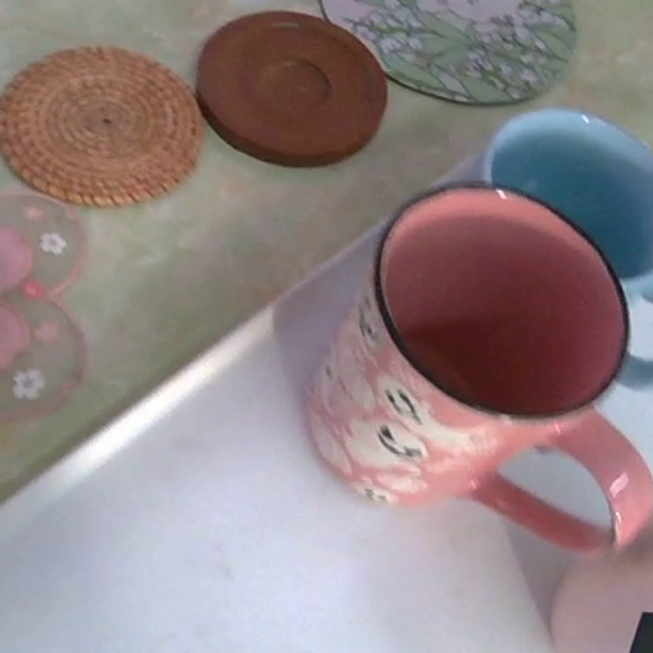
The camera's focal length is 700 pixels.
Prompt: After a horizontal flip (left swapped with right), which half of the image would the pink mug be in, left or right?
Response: left

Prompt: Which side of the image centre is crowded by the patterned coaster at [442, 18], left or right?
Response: right

